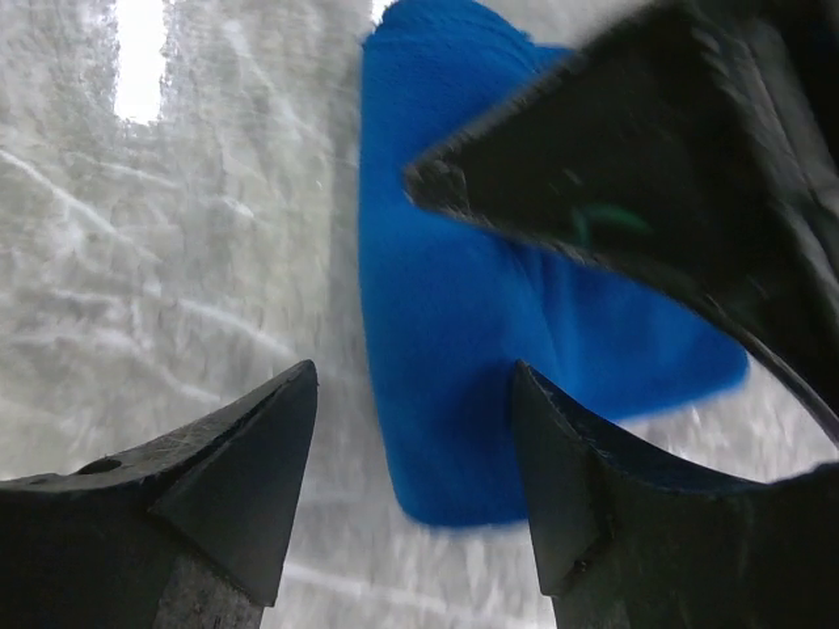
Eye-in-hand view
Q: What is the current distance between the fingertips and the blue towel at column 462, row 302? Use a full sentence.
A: Measured at the fingertips, my distance to the blue towel is 1.1 inches.
